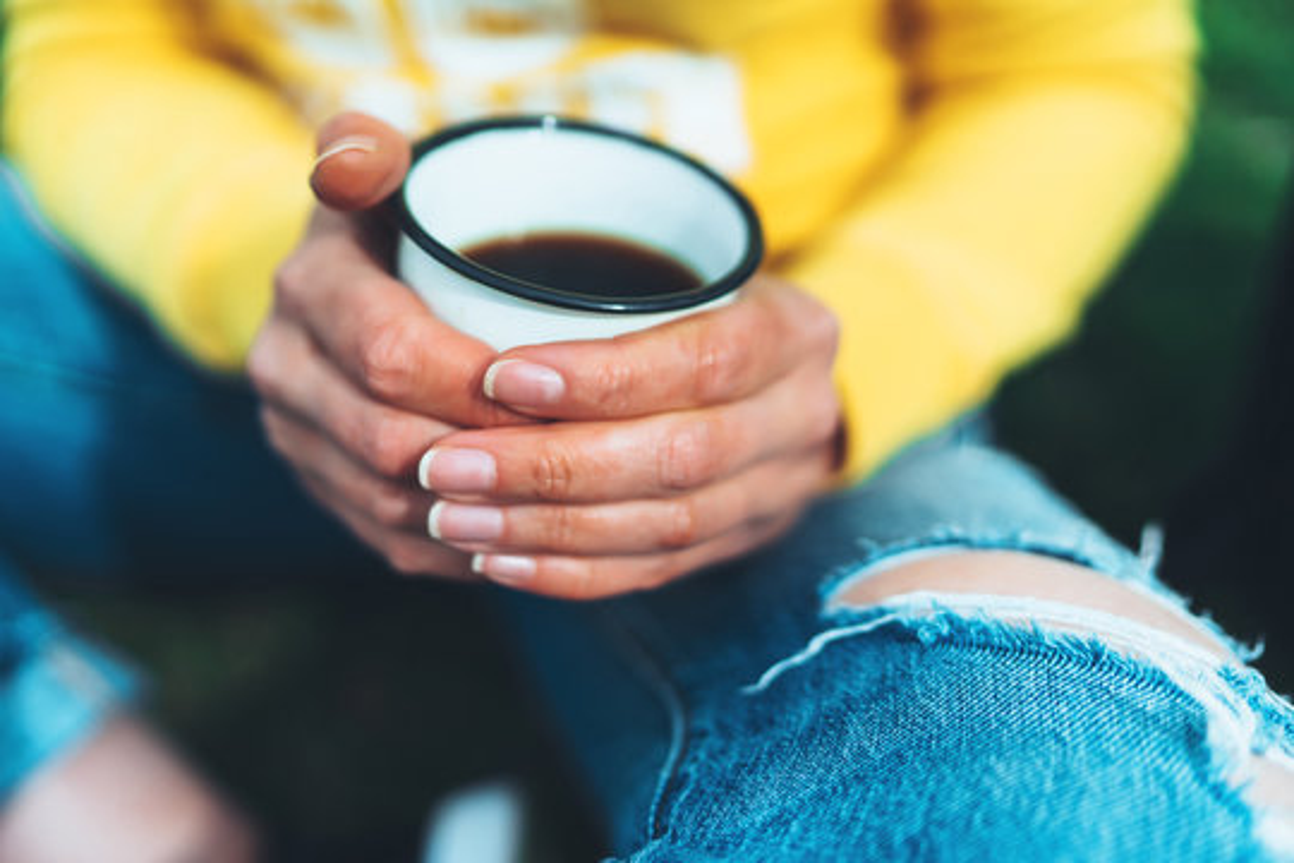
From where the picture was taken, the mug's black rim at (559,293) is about 30.6 centimetres away.
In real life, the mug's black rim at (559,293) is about 8.1 centimetres long.
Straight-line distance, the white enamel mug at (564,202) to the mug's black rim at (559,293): 6.1 centimetres.
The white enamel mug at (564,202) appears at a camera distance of 36.1 centimetres.
